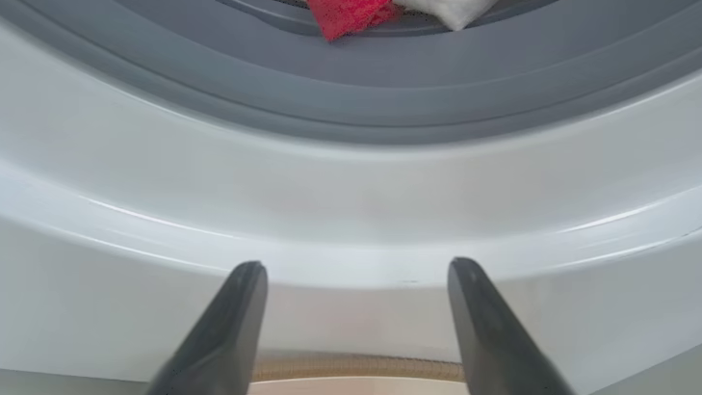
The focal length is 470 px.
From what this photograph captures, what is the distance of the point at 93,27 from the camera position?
16.9cm

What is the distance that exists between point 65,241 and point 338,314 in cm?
14.4

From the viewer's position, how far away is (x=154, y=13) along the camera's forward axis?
18.5 centimetres

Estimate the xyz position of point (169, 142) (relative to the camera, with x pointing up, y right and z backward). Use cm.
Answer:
(2.2, -7.2, -18.8)

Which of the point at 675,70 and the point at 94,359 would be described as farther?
the point at 94,359

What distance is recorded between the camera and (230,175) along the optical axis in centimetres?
20.5

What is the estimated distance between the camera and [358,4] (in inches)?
7.37

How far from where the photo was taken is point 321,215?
226 mm

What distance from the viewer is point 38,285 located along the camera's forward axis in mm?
248

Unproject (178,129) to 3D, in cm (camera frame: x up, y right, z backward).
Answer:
(2.6, -6.7, -18.3)

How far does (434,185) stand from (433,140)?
0.030 meters

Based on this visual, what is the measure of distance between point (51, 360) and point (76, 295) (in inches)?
5.08

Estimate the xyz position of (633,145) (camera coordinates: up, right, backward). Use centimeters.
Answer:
(2.1, 11.6, -18.9)

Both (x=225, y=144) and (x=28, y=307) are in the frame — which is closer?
(x=225, y=144)

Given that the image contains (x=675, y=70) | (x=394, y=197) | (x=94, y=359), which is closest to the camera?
(x=675, y=70)

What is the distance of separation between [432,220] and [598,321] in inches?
5.54

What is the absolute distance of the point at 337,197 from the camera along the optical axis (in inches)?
8.53

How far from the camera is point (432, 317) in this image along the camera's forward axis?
0.901ft

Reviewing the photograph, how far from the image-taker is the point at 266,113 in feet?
0.597

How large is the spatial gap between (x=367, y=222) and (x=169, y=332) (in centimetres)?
15.4

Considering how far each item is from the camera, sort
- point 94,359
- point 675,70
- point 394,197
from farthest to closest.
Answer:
point 94,359 > point 394,197 > point 675,70

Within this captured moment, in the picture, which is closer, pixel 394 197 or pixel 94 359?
pixel 394 197

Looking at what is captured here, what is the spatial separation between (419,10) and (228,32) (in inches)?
3.29
